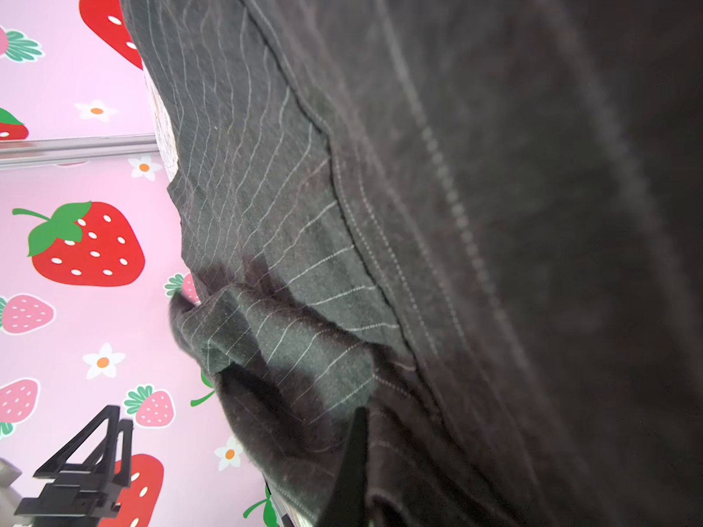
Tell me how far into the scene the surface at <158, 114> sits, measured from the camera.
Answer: 495 mm
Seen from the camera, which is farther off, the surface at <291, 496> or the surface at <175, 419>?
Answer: The surface at <175, 419>
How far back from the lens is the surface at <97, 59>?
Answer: 499 mm
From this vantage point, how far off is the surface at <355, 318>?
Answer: 96 mm
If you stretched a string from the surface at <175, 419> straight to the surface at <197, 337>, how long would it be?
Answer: 607 mm
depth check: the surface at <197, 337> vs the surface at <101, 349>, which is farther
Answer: The surface at <101, 349>
